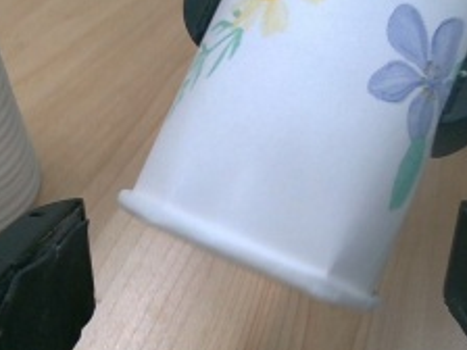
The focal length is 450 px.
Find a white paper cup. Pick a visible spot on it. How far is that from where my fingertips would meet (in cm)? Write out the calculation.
Where the fingertips would meet: pixel (282, 239), depth: about 11.2 cm
White paper cup: pixel (280, 176), depth: about 7.7 cm
Forward = object depth - fingertip depth = 7.7 - 11.2 = -3.5 cm
Right of the fingertips: about -0.3 cm
Down from the fingertips: about -1.1 cm
Total distance = sqrt(forward^2 + right^2 + down^2) = sqrt((-3.5)^2 + (-0.3)^2 + (-1.1)^2) = 3.7 cm
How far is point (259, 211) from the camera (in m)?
0.077
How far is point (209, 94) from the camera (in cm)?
8.1
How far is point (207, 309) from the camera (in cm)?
19.2
